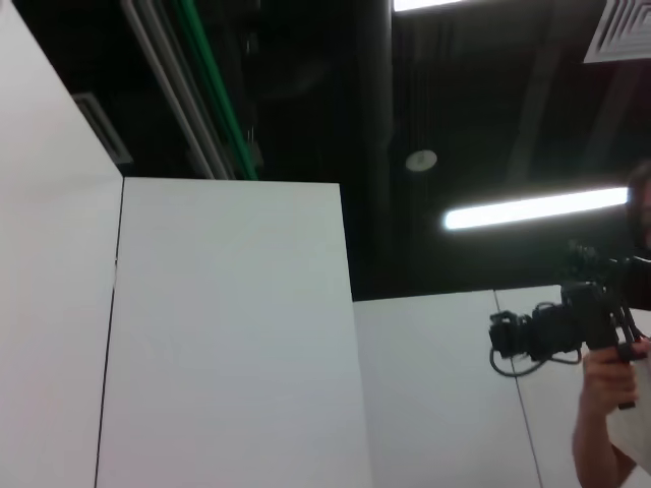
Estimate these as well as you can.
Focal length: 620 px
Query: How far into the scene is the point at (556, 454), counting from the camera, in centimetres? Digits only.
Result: 131.0
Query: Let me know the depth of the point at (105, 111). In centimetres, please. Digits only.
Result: 293.3
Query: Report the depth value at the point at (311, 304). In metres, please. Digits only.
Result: 1.021
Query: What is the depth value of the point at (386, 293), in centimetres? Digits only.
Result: 443.9
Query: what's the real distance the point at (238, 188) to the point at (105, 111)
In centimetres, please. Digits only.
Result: 206.4
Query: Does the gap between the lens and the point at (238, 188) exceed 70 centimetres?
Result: yep
